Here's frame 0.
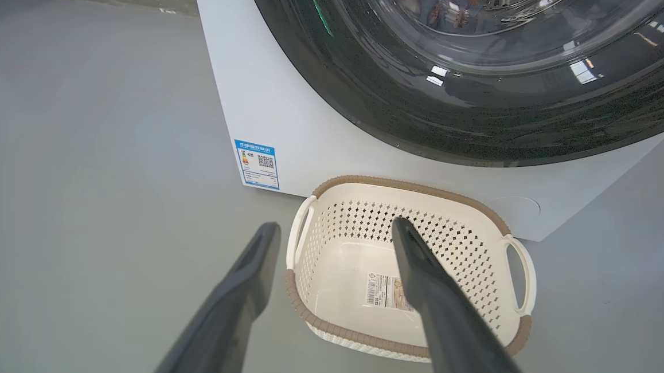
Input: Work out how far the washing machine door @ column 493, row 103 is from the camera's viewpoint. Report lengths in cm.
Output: 28.5 centimetres
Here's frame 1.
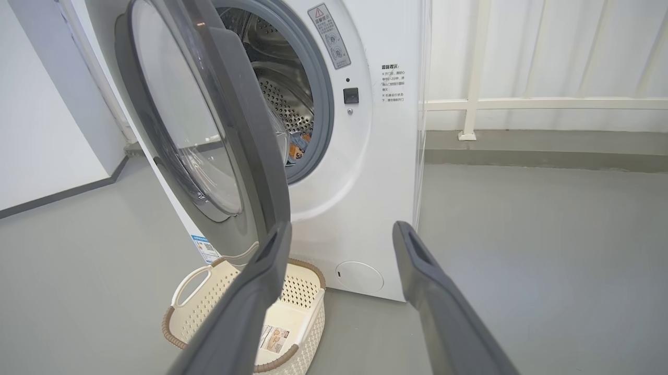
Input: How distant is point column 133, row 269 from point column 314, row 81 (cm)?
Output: 83.2 centimetres
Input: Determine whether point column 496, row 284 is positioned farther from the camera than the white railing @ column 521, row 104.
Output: no
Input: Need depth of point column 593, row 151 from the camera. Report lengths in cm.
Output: 90.5 centimetres
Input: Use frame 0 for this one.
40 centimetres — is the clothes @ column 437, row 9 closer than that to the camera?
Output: yes
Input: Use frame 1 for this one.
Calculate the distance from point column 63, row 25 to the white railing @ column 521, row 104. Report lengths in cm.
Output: 227.9 centimetres
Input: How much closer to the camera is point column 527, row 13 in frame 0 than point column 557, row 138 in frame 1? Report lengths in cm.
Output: 75.5 centimetres
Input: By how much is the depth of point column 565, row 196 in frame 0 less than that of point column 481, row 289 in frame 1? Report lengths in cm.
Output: 16.7 centimetres
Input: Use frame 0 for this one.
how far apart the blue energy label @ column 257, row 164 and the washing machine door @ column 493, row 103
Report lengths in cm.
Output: 36.3 centimetres
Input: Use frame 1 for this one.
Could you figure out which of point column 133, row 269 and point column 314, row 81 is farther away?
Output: point column 133, row 269
